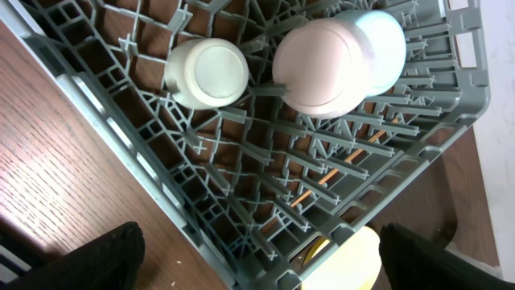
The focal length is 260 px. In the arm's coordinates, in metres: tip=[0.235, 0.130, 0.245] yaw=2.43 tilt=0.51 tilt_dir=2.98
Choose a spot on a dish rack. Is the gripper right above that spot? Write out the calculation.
Dish rack: at (267, 180)
Spot straight below the gripper: (170, 137)
Error right in the image ≈ 0.123 m
Error up in the image ≈ -0.066 m
Image right, in the arm's axes = (cos(yaw), sin(yaw)) = (cos(2.43), sin(2.43)) = (-0.757, 0.653)
Image up, in the arm's axes = (-sin(yaw), cos(yaw)) = (-0.653, -0.757)
Move = error right · image right + error up · image up = 0.123 · (-0.757, 0.653) + (-0.066) · (-0.653, -0.757) = (-0.050, 0.130) m
New position = tip + move = (0.235, 0.130) + (-0.050, 0.130) = (0.185, 0.260) m
Distance to move = √((-0.050)² + 0.130²) = 0.139 m
Lined up (within 0.02 m)? 0.139 ≥ 0.02, so no
